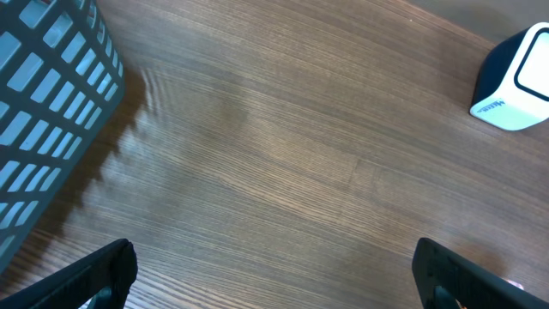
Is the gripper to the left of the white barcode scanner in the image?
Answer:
yes
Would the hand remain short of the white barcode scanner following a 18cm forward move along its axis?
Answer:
yes
